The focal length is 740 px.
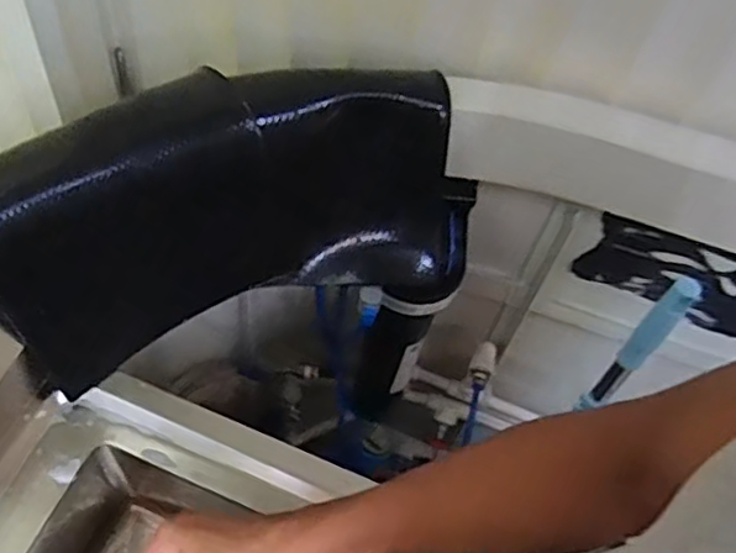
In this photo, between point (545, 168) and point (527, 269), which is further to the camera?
point (527, 269)

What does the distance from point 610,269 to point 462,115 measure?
30.6cm

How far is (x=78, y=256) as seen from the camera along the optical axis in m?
0.681

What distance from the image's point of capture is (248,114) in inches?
27.67

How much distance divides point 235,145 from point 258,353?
0.505m

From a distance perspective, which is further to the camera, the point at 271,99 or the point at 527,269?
the point at 527,269

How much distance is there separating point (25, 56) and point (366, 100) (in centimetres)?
39.8

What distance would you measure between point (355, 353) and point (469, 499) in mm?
688

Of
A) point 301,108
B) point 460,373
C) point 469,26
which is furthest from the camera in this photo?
point 460,373

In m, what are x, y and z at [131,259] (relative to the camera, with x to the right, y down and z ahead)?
(-0.234, -0.016, 0.708)

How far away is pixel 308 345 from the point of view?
1.140 metres

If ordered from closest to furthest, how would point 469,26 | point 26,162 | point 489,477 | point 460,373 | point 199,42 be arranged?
point 489,477 < point 26,162 < point 469,26 < point 199,42 < point 460,373

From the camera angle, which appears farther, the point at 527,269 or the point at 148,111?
the point at 527,269

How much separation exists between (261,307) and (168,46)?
15.44 inches

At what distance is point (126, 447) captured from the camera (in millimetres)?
719

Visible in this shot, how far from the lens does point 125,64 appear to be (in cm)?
94.7

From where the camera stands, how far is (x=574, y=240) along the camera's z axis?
2.989ft

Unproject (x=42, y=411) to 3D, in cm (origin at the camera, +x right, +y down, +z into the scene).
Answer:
(-33.3, 13.8, 71.6)

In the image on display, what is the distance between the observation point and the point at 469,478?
463 mm

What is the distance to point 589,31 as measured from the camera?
2.478ft

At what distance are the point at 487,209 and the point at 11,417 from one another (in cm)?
58.6

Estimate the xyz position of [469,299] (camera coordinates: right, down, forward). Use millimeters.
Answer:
(139, 33, 1052)

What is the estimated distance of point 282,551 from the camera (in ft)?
1.566
